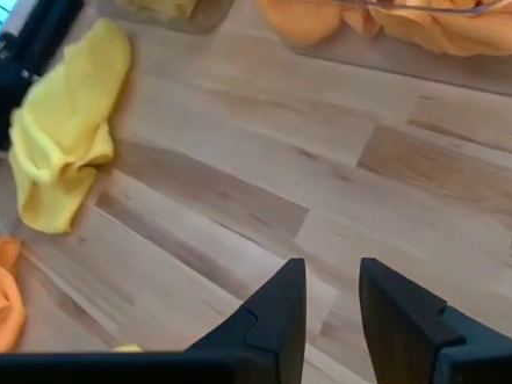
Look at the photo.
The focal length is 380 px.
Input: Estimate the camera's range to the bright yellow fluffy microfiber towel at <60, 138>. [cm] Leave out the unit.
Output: 39.8
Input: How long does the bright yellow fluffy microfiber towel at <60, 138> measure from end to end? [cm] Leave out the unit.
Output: 23.2
